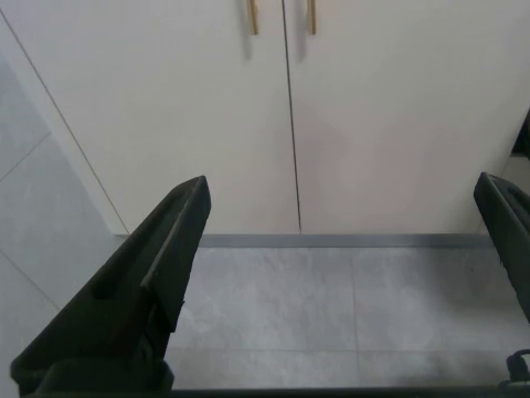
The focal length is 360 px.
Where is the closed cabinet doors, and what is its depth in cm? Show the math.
Pixel: (297, 111)
Edge pixels: (293, 116), (525, 116)
Size in pixels = 525 − 293 = 232 px
Real size ≈ 40.2 cm
Depth = focal length × real size / size in pixels = 360 × 40.2 / 232 = 62.4 cm
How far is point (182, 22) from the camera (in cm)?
50.9
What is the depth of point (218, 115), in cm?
61.9
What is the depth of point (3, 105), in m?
0.543
